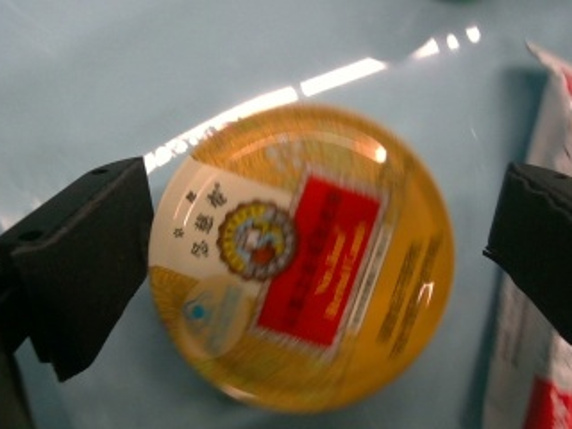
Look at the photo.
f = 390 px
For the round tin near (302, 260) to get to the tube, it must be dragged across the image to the right.
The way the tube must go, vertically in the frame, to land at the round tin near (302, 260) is up.
